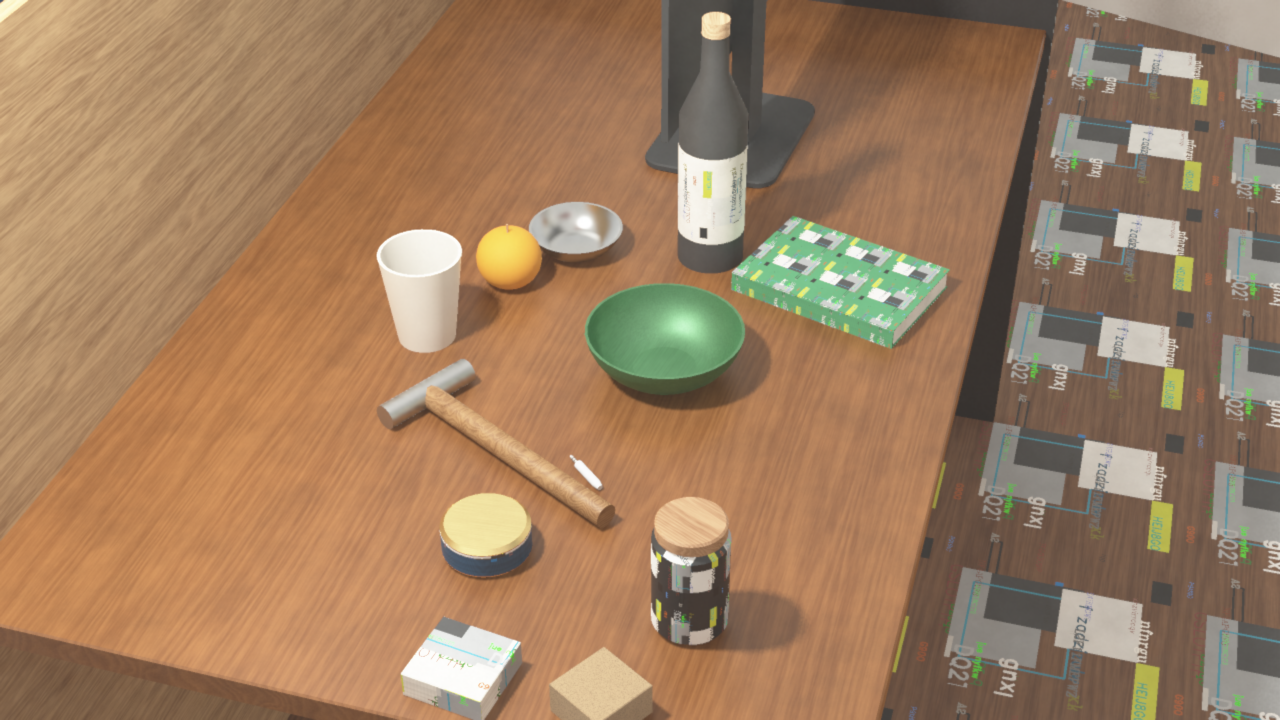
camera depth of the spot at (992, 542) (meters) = 2.7
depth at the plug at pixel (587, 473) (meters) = 1.7
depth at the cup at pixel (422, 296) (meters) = 1.8
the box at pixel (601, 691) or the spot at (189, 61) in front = box at pixel (601, 691)
